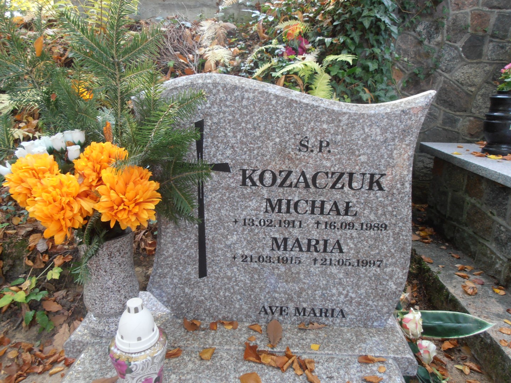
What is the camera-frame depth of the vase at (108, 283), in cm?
91.5
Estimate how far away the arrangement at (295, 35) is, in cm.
176.0
